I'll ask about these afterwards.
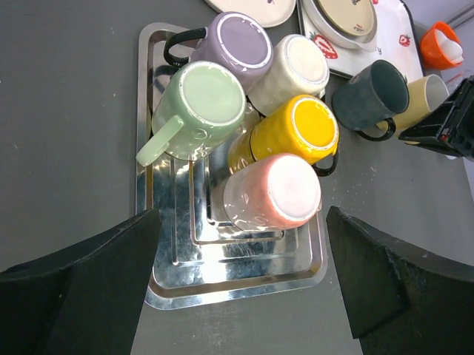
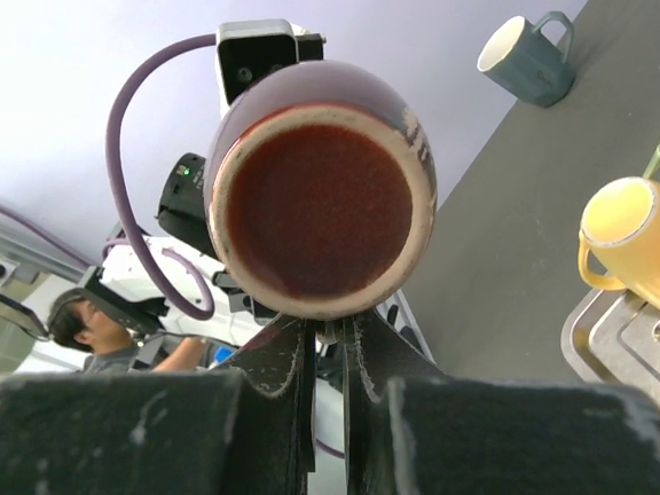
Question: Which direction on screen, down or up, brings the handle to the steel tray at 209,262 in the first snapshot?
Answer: down

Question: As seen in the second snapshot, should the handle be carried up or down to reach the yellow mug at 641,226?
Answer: down

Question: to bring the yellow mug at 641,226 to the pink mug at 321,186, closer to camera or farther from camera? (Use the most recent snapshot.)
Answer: closer

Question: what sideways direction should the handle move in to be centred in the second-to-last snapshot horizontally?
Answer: right

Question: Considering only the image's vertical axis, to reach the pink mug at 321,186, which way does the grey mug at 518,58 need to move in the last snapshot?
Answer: down

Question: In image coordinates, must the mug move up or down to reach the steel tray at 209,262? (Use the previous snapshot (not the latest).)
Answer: down

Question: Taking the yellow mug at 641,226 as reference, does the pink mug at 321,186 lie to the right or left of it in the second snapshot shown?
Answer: left

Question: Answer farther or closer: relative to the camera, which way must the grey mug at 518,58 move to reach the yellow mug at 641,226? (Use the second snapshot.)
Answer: closer

